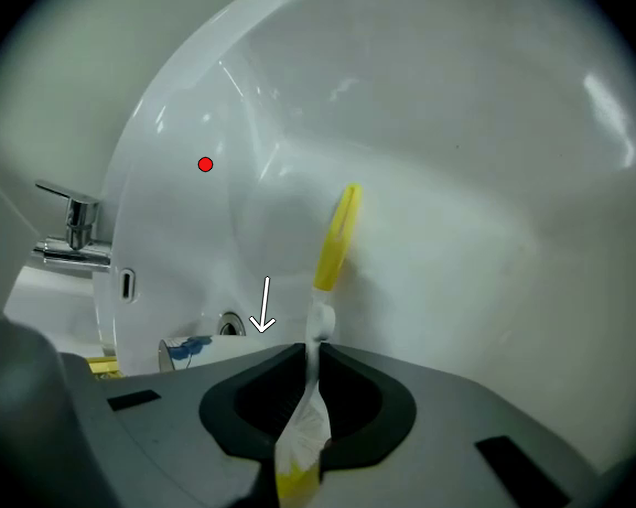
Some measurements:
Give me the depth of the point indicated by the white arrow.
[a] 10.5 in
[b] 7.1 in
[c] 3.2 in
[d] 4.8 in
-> [b]
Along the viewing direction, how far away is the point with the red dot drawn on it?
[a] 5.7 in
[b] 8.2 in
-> [a]
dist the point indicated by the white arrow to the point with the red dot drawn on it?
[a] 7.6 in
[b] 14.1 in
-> [a]
